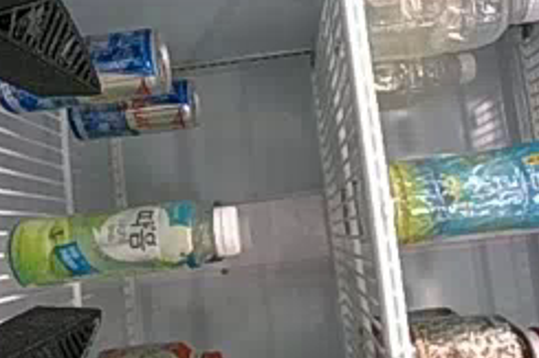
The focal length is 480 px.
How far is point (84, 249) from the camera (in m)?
0.366
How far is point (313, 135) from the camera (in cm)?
66.4
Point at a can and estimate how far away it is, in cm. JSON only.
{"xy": [161, 113], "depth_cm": 50.0}
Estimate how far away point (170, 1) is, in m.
0.467
